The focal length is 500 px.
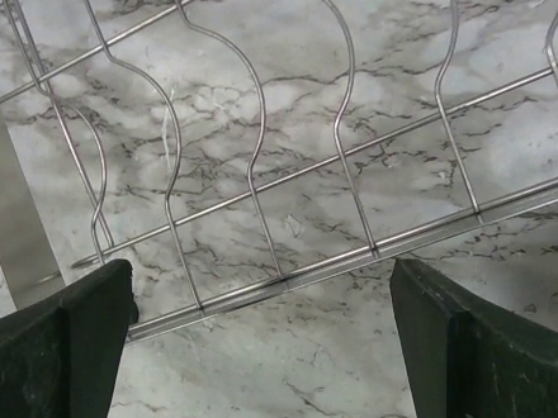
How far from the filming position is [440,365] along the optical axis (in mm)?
106

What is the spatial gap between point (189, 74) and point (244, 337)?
5.37 inches

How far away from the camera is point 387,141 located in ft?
0.745

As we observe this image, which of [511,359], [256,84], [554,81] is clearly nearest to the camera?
[511,359]

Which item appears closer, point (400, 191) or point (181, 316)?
point (400, 191)

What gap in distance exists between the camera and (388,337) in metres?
0.234

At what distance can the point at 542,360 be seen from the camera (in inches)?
2.81

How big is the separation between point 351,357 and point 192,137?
0.135 metres

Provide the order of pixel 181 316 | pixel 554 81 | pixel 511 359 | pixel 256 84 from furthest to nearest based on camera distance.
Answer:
1. pixel 181 316
2. pixel 256 84
3. pixel 554 81
4. pixel 511 359

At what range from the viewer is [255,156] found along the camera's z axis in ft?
0.803

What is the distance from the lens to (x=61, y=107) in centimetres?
27.5

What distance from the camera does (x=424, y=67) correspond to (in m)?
0.220

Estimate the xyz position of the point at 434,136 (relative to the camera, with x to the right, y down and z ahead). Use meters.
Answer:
(0.069, -0.032, 0.221)

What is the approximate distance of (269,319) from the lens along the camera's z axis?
0.250 m

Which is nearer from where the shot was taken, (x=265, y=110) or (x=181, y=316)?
(x=265, y=110)

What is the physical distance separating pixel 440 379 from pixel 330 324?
5.40 inches

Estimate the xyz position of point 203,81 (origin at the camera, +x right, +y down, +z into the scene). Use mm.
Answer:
(-38, -64, 250)

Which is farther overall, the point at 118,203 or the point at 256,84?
the point at 118,203

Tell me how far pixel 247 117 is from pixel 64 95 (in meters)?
0.108

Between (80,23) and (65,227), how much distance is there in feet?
0.366

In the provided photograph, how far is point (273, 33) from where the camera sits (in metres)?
0.238

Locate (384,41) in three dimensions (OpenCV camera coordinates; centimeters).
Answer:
(4.8, -7.6, 22.4)

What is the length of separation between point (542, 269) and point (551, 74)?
0.272ft
